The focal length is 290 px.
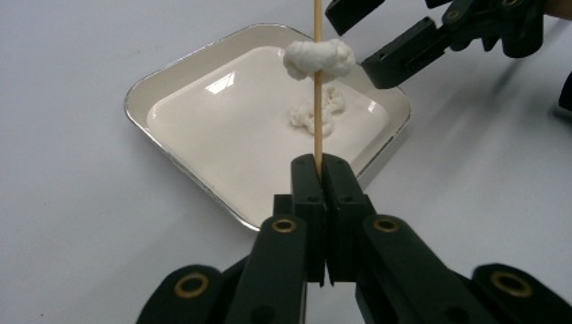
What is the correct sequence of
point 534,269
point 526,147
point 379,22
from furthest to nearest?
1. point 379,22
2. point 526,147
3. point 534,269

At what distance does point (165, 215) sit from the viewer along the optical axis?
0.159 meters

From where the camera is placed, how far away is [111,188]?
0.166 m

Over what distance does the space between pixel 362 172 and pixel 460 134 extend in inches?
4.02

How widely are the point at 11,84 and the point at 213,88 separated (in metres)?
0.143

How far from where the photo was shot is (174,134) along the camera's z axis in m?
0.191

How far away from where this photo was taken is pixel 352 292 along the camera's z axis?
14.3cm

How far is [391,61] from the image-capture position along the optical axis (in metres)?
0.157

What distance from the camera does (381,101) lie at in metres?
0.221

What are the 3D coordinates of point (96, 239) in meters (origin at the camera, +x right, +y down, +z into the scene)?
(-0.097, 0.040, 0.149)

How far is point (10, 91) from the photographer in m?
0.205

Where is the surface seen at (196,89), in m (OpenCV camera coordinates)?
(-0.067, -0.054, 0.217)

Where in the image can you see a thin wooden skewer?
(317, 81)

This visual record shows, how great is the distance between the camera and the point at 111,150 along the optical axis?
182 mm

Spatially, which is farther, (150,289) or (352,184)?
(150,289)

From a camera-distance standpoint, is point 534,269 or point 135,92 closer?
point 534,269

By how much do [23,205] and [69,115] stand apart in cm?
6.8

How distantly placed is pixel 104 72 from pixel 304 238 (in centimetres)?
23.1
